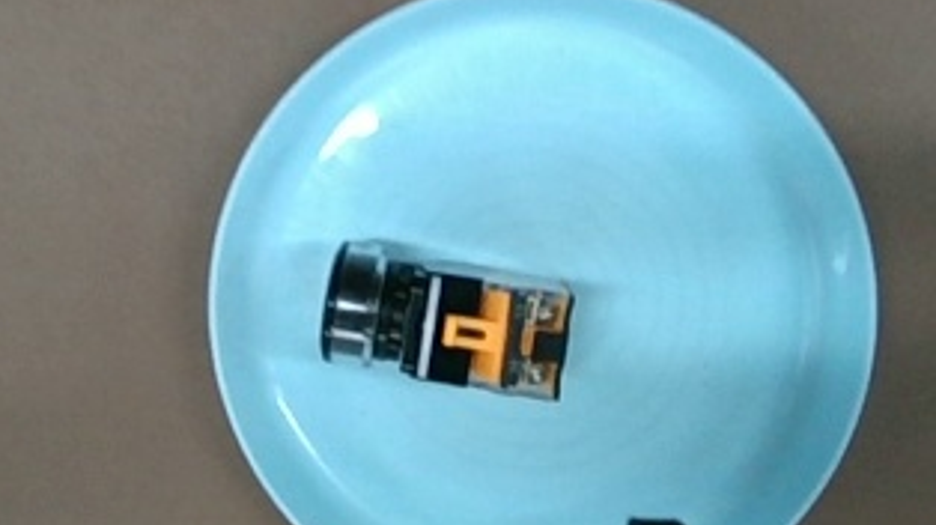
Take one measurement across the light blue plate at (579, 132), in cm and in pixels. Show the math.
Real size ≈ 18.6 cm
Edge pixels: (237, 428), (846, 178)
Apparent size = √((846 - 237)² + (428 - 178)²) = 658 px
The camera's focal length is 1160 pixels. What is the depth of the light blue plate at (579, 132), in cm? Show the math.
Depth = focal length · real size / apparent size = 1160 · 18.6 / 658 = 32.8 cm
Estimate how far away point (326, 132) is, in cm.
33.9
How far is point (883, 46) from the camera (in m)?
0.34
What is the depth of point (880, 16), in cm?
33.5
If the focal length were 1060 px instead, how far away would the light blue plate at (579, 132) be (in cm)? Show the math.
Depth = focal length · real size / apparent size = 1060 · 18.6 / 658 = 30.0 cm
